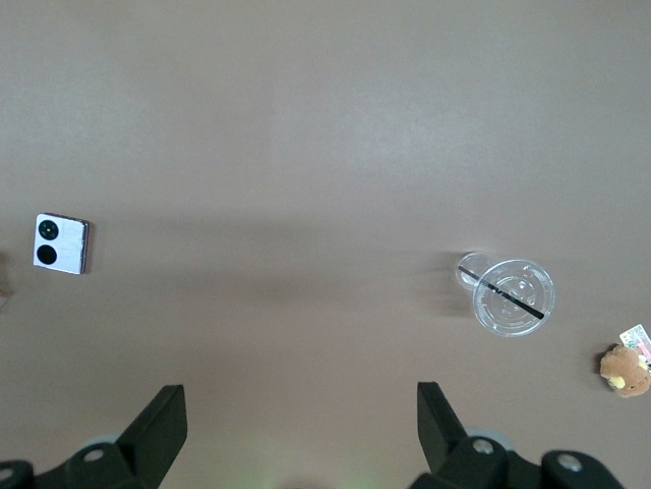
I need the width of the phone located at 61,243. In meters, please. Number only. 0.08
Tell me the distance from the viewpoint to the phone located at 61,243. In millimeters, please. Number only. 610
